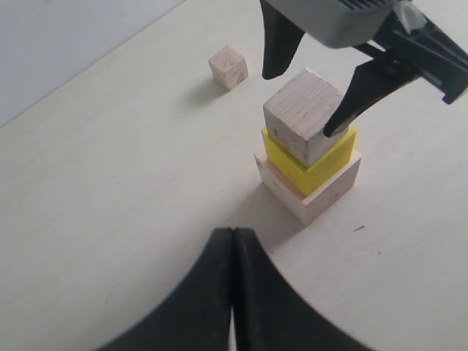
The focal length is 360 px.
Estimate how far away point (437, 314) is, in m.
0.363
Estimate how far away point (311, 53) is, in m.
0.544
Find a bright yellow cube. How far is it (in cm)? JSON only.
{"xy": [308, 178], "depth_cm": 32.2}
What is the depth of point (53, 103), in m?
0.604
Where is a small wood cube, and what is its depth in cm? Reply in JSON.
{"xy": [306, 208], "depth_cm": 36.6}
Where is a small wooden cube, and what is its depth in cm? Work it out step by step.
Location: (228, 65)
Edges: (217, 53), (241, 82)
Apparent span = √((241 − 217)² + (82 − 53)²) = 38 px
Real span ≈ 5.4 cm
Distance from the camera = focal length × real span / apparent span = 360 × 5.4 / 38 = 51.2 cm
